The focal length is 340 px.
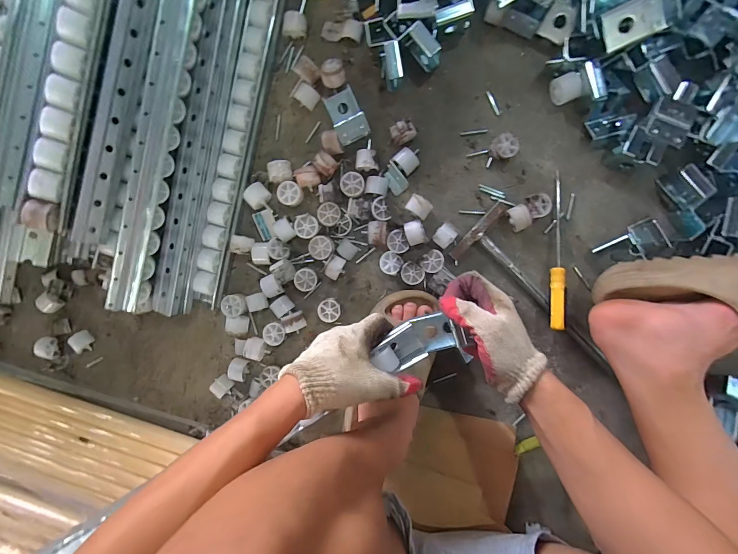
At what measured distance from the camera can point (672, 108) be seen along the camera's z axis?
0.410m

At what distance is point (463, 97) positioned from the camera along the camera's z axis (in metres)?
0.499

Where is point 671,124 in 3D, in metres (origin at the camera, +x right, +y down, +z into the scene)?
(0.364, -0.183, 0.408)

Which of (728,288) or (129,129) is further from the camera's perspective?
(129,129)

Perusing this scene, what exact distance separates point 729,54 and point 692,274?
0.949 feet

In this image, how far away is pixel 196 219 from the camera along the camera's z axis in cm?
49.4

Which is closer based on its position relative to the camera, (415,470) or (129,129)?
(129,129)

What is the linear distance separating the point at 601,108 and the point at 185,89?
56.2cm

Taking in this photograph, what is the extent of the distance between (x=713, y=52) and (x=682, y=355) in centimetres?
37.9

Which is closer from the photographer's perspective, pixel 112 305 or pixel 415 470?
pixel 112 305

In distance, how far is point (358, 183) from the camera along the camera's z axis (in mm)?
498

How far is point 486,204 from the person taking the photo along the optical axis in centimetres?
50.4

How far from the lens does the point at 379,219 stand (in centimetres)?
50.2

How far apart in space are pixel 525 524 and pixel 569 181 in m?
0.530

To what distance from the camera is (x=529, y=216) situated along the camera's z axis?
47.9 cm

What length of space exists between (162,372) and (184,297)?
0.178 metres

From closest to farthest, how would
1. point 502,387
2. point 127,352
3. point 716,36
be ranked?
point 502,387, point 716,36, point 127,352

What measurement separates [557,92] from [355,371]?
462 millimetres

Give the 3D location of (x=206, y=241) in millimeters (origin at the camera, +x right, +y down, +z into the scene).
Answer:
(-244, -53, 508)

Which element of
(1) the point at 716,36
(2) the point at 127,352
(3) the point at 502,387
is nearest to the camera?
(3) the point at 502,387

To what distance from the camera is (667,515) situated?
27.0 cm

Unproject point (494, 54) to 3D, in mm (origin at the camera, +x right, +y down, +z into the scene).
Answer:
(182, -322, 490)

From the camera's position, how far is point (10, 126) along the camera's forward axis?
1.299ft
